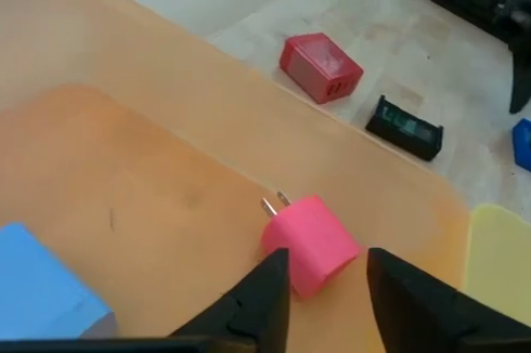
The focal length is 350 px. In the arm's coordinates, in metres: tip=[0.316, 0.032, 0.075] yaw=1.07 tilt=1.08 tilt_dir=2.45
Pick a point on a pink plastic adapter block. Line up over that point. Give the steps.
Pink plastic adapter block: at (310, 246)
Spot straight below the gripper: (259, 340)
Error right in the picture ≈ 0.013 m
Error up in the picture ≈ 0.036 m
Picture right, in the arm's axes = (cos(yaw), sin(yaw)) = (cos(1.07), sin(1.07)) = (0.480, 0.877)
Picture up, in the arm's axes = (-sin(yaw), cos(yaw)) = (-0.877, 0.480)
Move = error right · picture right + error up · picture up = 0.013 · (0.480, 0.877) + 0.036 · (-0.877, 0.480) = (-0.025, 0.029) m
Target = tip + move = (0.316, 0.032) + (-0.025, 0.029) = (0.291, 0.061) m
Distance to move = √((-0.025)² + 0.029²) = 0.038 m
Lined up to begin with (within 0.02 m)? 0.038 ≥ 0.02, so no
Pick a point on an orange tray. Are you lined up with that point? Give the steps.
Orange tray: at (87, 162)
Spot straight below the gripper: (259, 340)
Error right in the picture ≈ -0.106 m
Error up in the picture ≈ 0.086 m
Picture right, in the arm's axes = (cos(yaw), sin(yaw)) = (cos(1.07), sin(1.07)) = (0.480, 0.877)
Picture up, in the arm's axes = (-sin(yaw), cos(yaw)) = (-0.877, 0.480)
Move = error right · picture right + error up · picture up = -0.106 · (0.480, 0.877) + 0.086 · (-0.877, 0.480) = (-0.126, -0.052) m
Target = tip + move = (0.316, 0.032) + (-0.126, -0.052) = (0.190, -0.020) m
Distance to move = √((-0.126)² + (-0.052)²) = 0.136 m
Lined up (within 0.02 m)? 0.136 ≥ 0.02, so no
